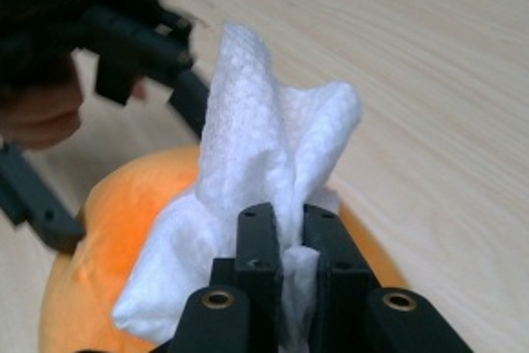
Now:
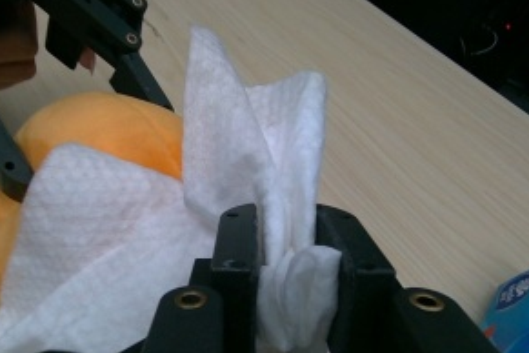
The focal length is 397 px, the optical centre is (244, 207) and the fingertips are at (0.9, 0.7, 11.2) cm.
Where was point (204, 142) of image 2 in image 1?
[225, 136]
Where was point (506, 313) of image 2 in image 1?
out of view
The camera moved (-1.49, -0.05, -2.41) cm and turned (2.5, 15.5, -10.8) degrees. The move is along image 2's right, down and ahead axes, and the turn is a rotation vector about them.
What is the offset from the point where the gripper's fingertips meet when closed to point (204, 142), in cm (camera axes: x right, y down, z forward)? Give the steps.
Same point in image 1: (225, 136)
Lens distortion: small
With the camera's turn undone = (225, 136) rotated by (-2.5, -15.5, 10.8) degrees = (127, 138)
Parallax in x = 127 − 204 = -77 px
Pixels from centre = 127 − 244 = -117 px
Depth = (focal length × move right − pixels from centre × move ahead) ÷ parallax = (397 × (-1.49) − (-117) × (-2.41)) ÷ (-77) = (-591.53 − 281.97) ÷ (-77) = -873.5 ÷ (-77) = 11.3 cm
Right of the camera = (x − centre x) × depth ÷ focal length = (204 − 244) × 11.3 ÷ 397 = -1.1 cm
Down from the camera = (y − centre y) × depth ÷ focal length = (142 − 207) × 11.3 ÷ 397 = -1.9 cm
From the fingertips = (right, down, depth) − fingertips = (-1.1, -1.9, 11.3) − (0.9, 0.7, 11.2) = (-2.0, -2.6, 0.1) cm
Would closing now pinch that exact spot? no
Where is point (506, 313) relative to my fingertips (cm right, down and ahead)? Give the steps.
Same point in image 1: out of view, so can't triangulate
Estimated depth ≈ 21.4 cm
Right of the camera = (x − centre x) × depth ÷ focal length = (506 − 244) × 21.4 ÷ 397 = 14.1 cm
Down from the camera = (y − centre y) × depth ÷ focal length = (313 − 207) × 21.4 ÷ 397 = 5.7 cm
From the fingertips = (right, down, depth) − fingertips = (14.1, 5.7, 21.4) − (0.9, 0.7, 11.2) = (13.2, 5.0, 10.2) cm
Would closing now pinch that exact spot? no
